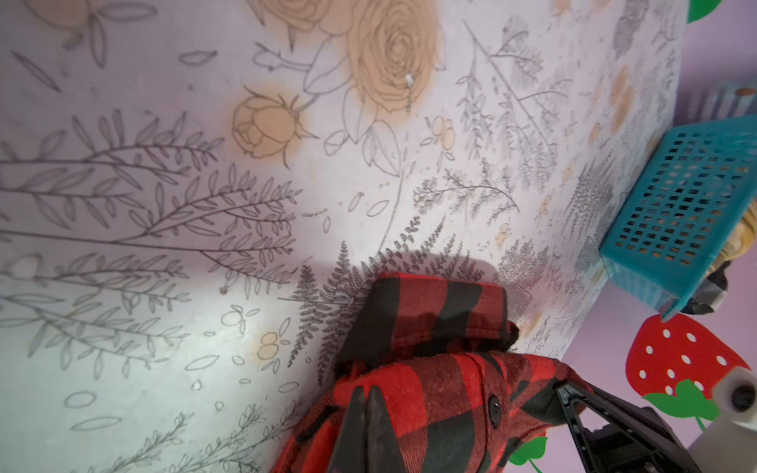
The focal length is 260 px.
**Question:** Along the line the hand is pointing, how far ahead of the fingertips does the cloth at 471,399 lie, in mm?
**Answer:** Approximately 25 millimetres

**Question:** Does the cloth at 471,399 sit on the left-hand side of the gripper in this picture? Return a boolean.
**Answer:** False

